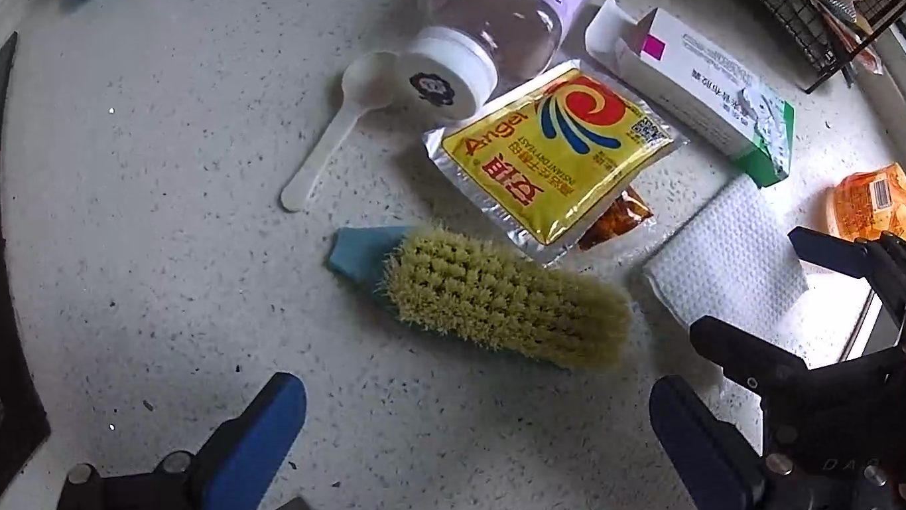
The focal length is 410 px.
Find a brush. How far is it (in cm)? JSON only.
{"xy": [444, 282], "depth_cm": 13.6}
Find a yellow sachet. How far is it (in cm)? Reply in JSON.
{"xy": [558, 151], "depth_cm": 15.8}
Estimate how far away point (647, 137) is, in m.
0.160
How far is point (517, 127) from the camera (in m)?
0.161
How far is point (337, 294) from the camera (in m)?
0.155
